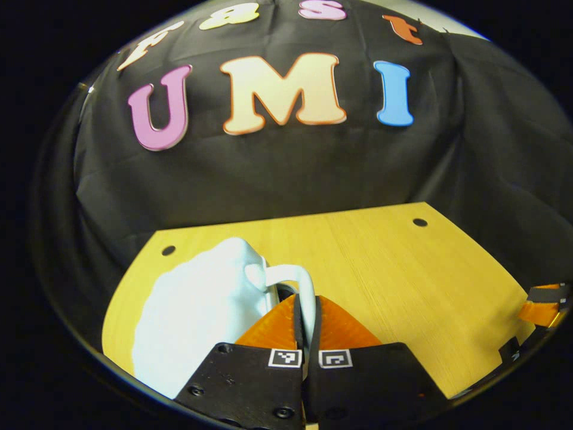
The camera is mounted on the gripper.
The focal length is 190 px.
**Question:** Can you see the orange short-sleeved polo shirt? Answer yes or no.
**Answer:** no

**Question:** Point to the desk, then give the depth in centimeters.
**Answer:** (383, 269), 37.1 cm

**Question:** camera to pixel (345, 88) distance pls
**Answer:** 43.2 cm

